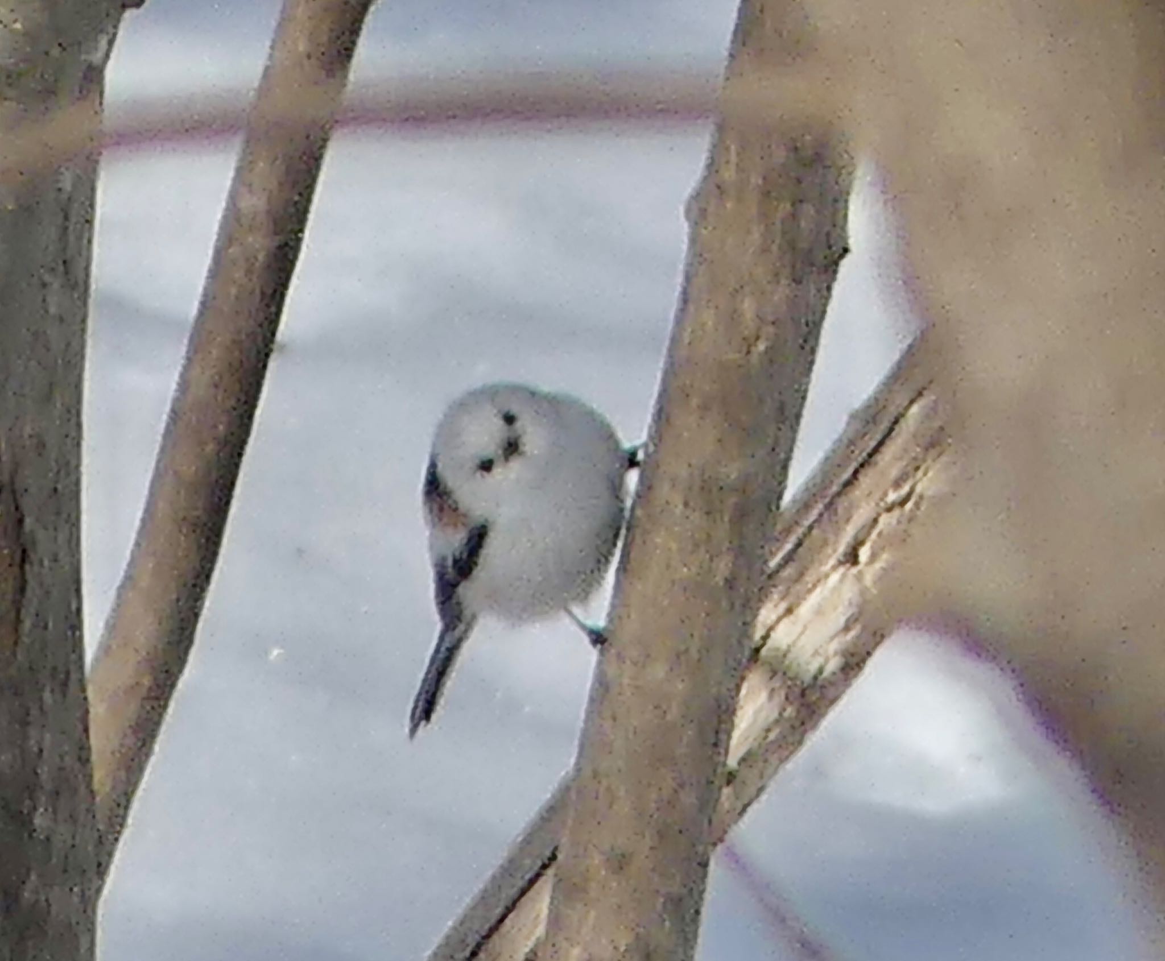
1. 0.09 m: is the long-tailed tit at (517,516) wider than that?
No.
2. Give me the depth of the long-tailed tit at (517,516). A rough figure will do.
80 cm.
